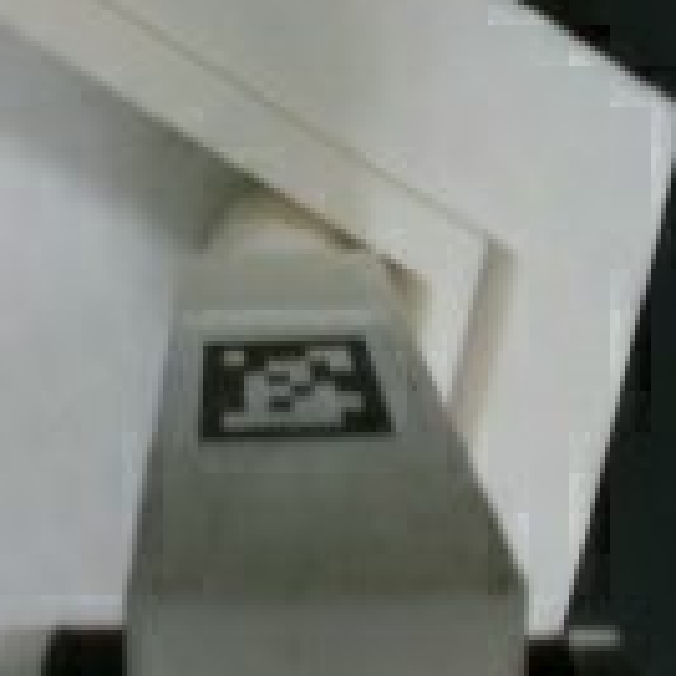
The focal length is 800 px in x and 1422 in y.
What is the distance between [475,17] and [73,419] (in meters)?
0.08

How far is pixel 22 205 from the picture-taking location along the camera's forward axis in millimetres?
141

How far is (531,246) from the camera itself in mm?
128

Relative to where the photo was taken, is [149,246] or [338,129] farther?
[149,246]

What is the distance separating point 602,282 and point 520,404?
0.053 ft

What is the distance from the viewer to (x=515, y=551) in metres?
0.14

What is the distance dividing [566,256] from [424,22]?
0.03 meters

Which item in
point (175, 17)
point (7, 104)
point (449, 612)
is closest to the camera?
point (449, 612)

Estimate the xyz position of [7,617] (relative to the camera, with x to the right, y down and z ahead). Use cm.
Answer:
(-6.4, 3.1, 15.2)

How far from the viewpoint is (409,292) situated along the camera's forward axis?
12.8 centimetres

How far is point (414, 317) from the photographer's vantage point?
0.13 metres

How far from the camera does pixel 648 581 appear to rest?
0.556 feet

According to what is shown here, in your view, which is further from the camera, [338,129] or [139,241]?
[139,241]

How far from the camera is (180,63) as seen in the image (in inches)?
4.58

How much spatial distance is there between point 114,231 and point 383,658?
0.10m

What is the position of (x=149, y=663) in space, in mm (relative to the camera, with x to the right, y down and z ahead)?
(-14, 14, 60)

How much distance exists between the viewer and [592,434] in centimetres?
13.4
